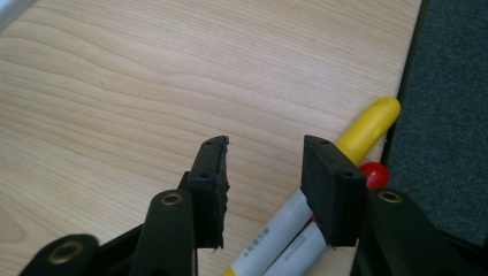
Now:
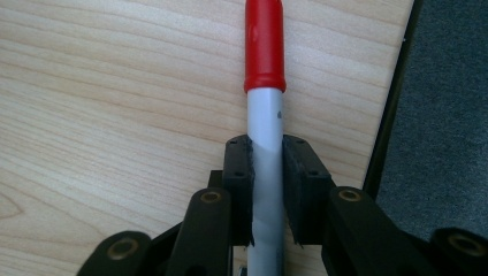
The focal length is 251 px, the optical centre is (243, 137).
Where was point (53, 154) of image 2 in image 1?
[112, 216]
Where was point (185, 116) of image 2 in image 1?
hidden
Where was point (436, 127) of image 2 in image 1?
[458, 185]
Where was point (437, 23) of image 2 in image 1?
[450, 85]
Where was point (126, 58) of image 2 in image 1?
[173, 145]
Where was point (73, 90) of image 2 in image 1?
[132, 167]
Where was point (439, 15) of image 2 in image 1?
[451, 77]
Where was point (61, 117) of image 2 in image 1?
[122, 187]
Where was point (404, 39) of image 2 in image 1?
[388, 140]
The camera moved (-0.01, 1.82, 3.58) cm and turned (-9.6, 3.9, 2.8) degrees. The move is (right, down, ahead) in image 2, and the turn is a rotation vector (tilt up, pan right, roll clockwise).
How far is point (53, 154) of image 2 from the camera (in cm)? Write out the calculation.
Match in image 1: (112, 216)
Lens distortion: small
Without the rotation = (112, 216) rotated by (9.6, -3.9, -2.8) degrees = (98, 180)
Disparity in x = 98 − 53 = 45 px
Pixels from centre = 98 − 243 = -145 px
Depth = (focal length × move right − pixels from centre × move ahead) ÷ disparity = (251 × (-0.01) − (-145) × 3.58) ÷ 45 = (-2.51 − (-519.1)) ÷ 45 = 516.59 ÷ 45 = 11.5 cm
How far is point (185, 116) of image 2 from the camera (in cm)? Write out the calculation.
Match in image 1: hidden, so can't triangulate
Depth ≈ 11.3 cm
